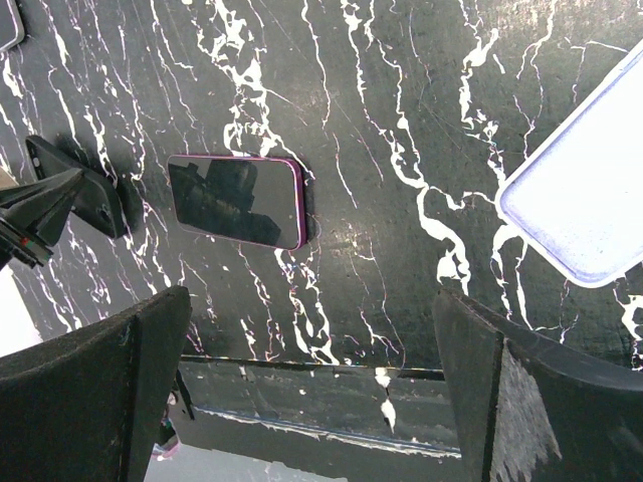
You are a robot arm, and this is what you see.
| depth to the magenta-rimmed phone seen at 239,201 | 360 mm. |
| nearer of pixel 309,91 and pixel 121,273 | Pixel 309,91. |
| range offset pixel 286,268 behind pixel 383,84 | 96 mm. |
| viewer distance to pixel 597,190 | 220 mm. |
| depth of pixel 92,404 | 90 mm. |
